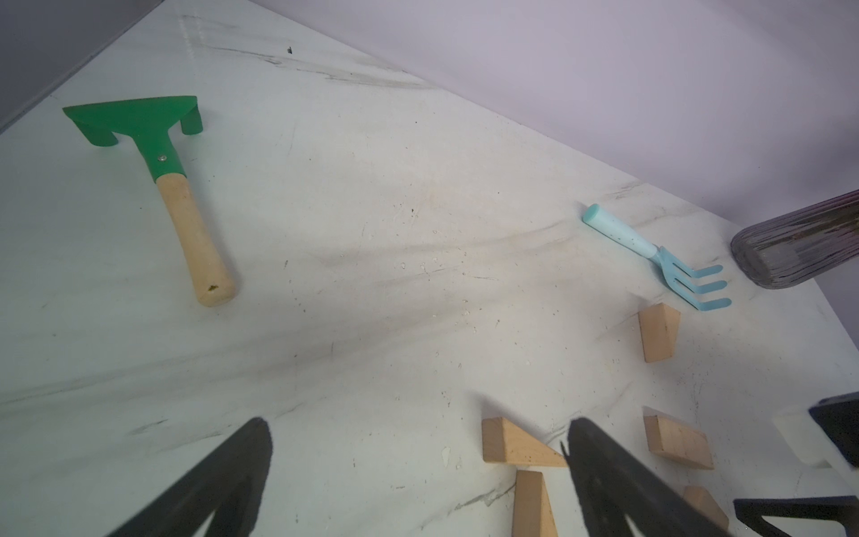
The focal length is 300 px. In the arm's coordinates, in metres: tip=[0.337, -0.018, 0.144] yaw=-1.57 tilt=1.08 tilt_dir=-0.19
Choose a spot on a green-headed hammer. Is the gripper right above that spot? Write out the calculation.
Green-headed hammer: at (139, 126)
Spot straight below the gripper: (355, 455)
Error right in the picture: about -0.178 m
Error up in the picture: about 0.178 m
Picture right, in the arm's axes = (cos(yaw), sin(yaw)) = (cos(-1.57), sin(-1.57)) = (0.001, -1.000)
Picture up, in the arm's axes = (-sin(yaw), cos(yaw)) = (1.000, 0.001)
Move = error right * picture right + error up * picture up = -0.178 * (0.001, -1.000) + 0.178 * (1.000, 0.001) = (0.178, 0.178) m
Goal = tip + move = (0.337, -0.018) + (0.178, 0.178) = (0.515, 0.160) m
Distance to move = sqrt(0.178^2 + 0.178^2) = 0.252 m
Lined up (within 0.02 m)? 0.252 >= 0.02, so no
